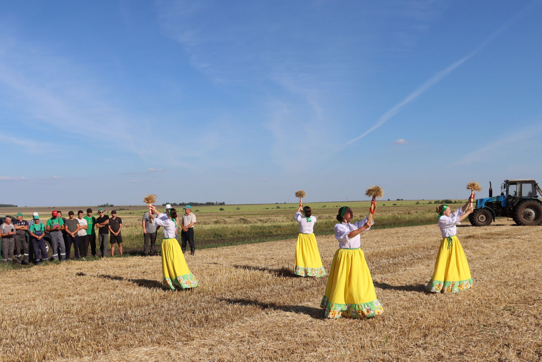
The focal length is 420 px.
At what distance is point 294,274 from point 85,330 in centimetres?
658

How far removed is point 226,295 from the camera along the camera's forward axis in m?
9.89

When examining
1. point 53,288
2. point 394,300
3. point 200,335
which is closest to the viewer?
point 200,335

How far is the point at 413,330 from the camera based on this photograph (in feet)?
22.4

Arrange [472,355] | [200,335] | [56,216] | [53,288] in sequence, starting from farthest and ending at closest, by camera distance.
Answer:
[56,216] → [53,288] → [200,335] → [472,355]

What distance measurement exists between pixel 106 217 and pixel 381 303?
12.6 meters

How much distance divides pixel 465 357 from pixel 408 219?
1466 inches

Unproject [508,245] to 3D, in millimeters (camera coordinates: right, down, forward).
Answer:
(9655, 2650, 17672)

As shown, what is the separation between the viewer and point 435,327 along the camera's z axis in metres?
6.94

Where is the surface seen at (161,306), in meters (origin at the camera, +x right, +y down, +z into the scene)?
(-2.39, 2.73, 8.90)

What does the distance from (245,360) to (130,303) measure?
14.9ft

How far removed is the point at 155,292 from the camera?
10239 mm

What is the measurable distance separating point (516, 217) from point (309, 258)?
2056 cm

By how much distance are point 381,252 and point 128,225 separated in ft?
93.7

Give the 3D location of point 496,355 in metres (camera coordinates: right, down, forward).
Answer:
(3.03, 2.35, 5.77)

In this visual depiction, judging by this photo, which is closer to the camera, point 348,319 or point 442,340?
point 442,340

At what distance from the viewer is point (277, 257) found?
16305mm

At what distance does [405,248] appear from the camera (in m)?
18.0

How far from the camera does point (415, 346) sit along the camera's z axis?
6.14 meters

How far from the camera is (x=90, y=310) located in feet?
28.5

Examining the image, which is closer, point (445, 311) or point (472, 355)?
point (472, 355)

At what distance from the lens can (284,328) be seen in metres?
7.10

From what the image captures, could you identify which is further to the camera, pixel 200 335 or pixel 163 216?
pixel 163 216
